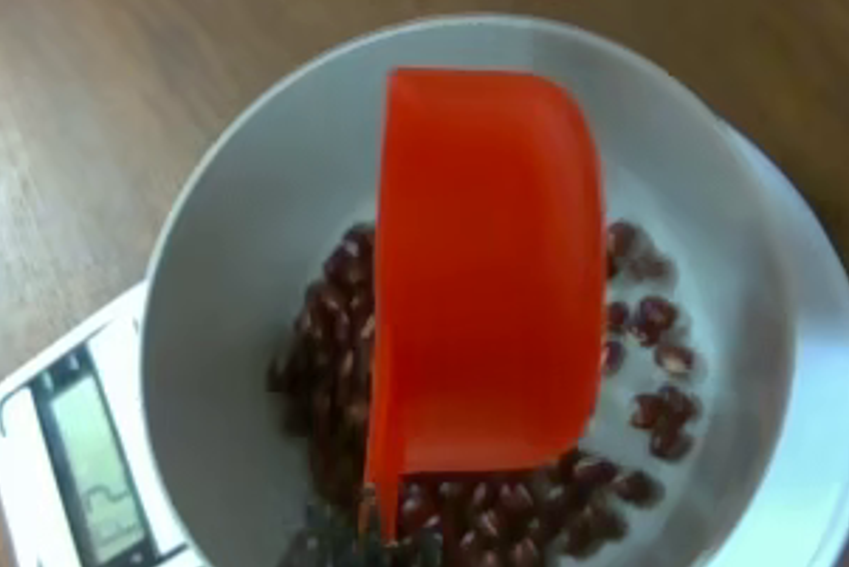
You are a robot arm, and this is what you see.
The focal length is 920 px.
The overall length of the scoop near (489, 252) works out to 0.052 metres.
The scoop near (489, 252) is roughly 0.027 metres across.
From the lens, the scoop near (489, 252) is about 0.107 metres away.
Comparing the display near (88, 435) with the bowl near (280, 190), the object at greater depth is the display.
